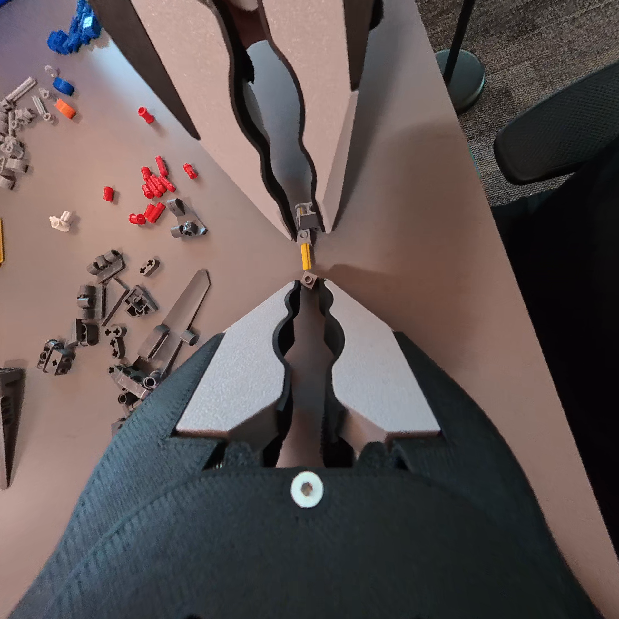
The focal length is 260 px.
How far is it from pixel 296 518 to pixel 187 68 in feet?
0.457

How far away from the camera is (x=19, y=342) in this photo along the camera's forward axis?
20.3 centimetres

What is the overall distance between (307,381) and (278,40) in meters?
0.146

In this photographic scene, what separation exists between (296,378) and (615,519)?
9.58 inches

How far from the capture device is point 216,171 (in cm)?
18.0

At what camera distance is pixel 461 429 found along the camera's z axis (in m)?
0.063

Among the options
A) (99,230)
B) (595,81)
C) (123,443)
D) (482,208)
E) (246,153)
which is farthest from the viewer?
(595,81)

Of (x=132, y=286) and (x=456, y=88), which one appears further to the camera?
(x=456, y=88)

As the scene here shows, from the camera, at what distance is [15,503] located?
0.186 meters

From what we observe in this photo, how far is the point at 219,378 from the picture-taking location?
77 millimetres

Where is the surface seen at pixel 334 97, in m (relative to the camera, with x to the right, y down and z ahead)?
(0.009, -0.080, 0.098)

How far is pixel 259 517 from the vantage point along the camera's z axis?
0.046 m

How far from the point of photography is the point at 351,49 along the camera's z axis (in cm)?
8.9

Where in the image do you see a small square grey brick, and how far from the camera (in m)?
[309,280], 0.150 m

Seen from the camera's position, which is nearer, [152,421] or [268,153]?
[152,421]

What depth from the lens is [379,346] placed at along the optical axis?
0.089 m

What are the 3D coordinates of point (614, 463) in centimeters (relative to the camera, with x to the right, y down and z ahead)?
(20.1, 10.1, 17.1)

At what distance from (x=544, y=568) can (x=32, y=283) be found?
0.314m
